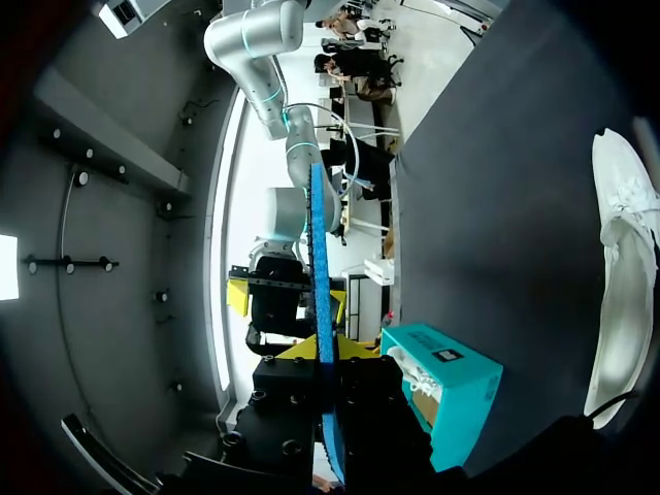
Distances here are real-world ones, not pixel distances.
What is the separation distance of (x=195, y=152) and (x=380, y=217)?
3.141 metres

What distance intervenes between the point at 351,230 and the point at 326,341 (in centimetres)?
312.4

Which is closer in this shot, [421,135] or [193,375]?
[421,135]

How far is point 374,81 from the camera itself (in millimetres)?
2529

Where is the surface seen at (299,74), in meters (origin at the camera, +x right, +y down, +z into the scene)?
(-0.575, -3.575, 3.273)

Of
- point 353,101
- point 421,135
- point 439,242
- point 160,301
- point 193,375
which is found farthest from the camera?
point 353,101

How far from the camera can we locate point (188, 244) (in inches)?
106.86

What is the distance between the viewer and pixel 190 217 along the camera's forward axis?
2736 mm

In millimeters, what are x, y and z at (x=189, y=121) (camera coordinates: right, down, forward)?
(-2287, -2165, 2554)

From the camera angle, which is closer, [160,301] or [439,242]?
[439,242]

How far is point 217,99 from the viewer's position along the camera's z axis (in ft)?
9.396

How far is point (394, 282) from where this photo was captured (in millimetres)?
905

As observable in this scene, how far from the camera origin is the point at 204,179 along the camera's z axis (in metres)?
2.797

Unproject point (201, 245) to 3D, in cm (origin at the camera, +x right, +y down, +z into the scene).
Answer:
(-181.4, -9.6, 275.1)

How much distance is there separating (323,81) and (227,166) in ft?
8.058

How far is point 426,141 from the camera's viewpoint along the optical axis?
0.572m

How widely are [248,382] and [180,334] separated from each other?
1356mm

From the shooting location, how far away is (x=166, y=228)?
8.415ft

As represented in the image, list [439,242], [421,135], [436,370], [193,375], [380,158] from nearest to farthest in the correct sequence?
[436,370] → [439,242] → [421,135] → [380,158] → [193,375]

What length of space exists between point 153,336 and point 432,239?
3.241 m

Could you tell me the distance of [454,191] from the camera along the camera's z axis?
46.0cm

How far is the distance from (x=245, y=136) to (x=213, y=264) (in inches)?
87.25

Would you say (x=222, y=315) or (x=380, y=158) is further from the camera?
(x=222, y=315)
